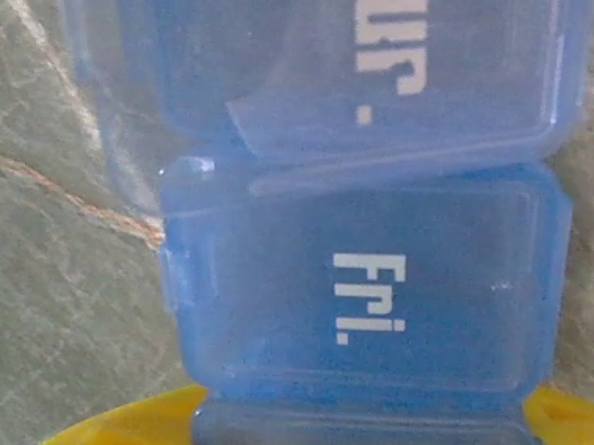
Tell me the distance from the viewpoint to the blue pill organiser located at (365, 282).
64 mm
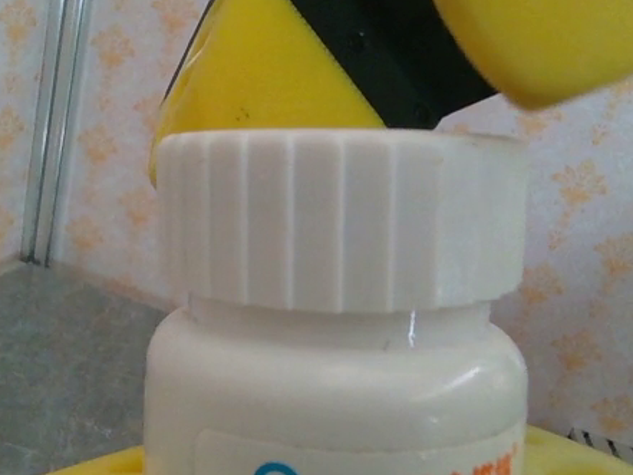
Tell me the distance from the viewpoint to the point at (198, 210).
51 mm
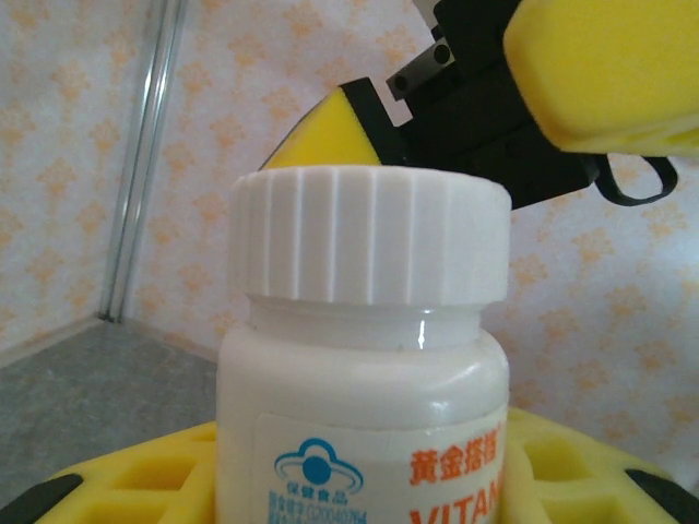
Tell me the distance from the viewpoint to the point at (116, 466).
65 mm
